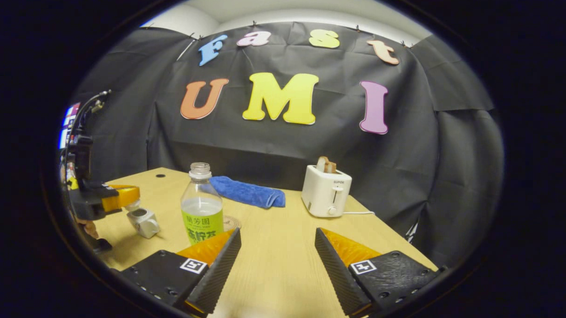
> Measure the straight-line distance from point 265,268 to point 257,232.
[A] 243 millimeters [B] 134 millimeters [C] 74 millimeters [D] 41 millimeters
[B]
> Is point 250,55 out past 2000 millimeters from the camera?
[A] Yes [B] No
[B]
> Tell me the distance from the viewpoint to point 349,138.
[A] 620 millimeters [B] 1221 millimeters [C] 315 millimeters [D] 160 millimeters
[A]
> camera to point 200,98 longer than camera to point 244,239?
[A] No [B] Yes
[B]
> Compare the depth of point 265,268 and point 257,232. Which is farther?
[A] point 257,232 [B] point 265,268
[A]
